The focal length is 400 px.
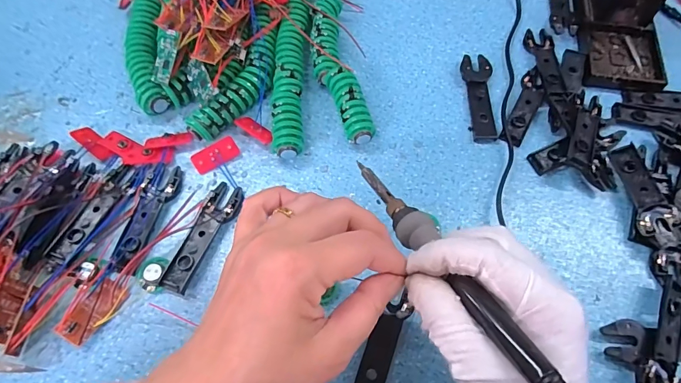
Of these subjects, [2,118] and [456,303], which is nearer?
[456,303]

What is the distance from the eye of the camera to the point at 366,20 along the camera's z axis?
42.5 centimetres

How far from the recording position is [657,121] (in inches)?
13.88

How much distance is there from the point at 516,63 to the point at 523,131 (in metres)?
0.080

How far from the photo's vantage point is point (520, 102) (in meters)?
0.367

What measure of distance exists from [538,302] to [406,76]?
0.270 meters

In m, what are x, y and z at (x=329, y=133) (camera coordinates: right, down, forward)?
(-0.009, -0.052, 0.366)

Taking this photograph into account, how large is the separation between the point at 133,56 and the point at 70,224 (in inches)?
6.31

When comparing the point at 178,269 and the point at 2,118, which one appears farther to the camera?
the point at 2,118

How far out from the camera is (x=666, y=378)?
0.260 metres

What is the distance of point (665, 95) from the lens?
36.5cm

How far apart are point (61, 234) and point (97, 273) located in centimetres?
4.3

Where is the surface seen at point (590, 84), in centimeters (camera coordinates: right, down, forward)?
(24.1, -10.3, 38.0)

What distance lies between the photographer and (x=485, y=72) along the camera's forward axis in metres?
0.381

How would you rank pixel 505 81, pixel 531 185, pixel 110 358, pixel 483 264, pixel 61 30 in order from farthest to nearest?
1. pixel 61 30
2. pixel 505 81
3. pixel 531 185
4. pixel 110 358
5. pixel 483 264

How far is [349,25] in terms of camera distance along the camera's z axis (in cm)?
42.1

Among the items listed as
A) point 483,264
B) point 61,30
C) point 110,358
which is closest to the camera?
point 483,264

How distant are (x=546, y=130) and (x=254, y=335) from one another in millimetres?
315

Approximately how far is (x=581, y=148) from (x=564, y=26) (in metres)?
0.155

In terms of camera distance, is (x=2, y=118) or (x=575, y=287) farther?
(x=2, y=118)

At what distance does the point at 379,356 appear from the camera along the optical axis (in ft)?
0.911

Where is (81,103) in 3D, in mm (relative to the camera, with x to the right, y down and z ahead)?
(-237, -80, 386)

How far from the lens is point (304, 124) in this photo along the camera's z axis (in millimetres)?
367
